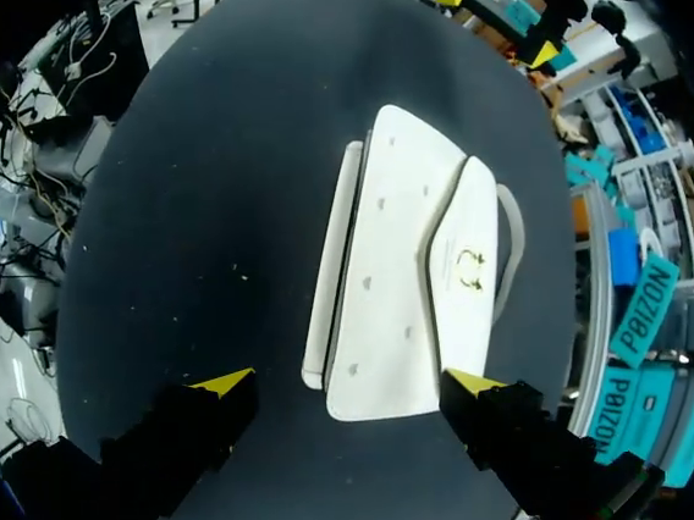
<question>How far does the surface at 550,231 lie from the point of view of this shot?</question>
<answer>319 mm.</answer>
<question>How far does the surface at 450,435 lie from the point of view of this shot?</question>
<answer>209 mm.</answer>
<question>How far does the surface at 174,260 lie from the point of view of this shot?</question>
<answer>152 mm.</answer>
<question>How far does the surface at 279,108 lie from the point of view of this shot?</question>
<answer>193 mm.</answer>
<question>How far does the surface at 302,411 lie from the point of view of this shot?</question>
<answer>167 mm.</answer>
